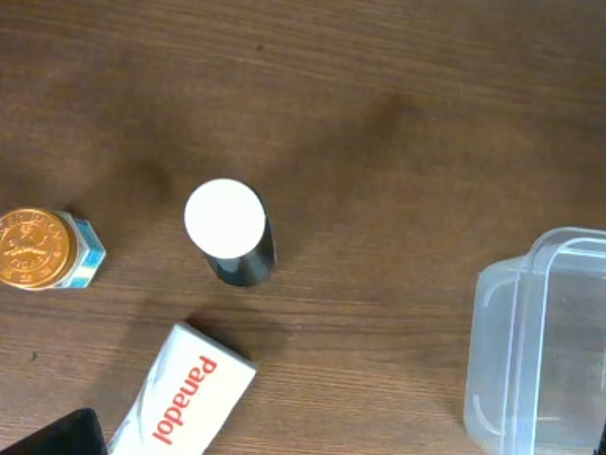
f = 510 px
Would it be a mistake to describe the white cap at pixel (227, 230) as being to the right of the gold-lidded jar in this photo?
Answer: No.
A sideways reach starts at the gold-lidded jar and ends at the white cap at pixel (227, 230). Which image direction is that, left or right?
Answer: Right.
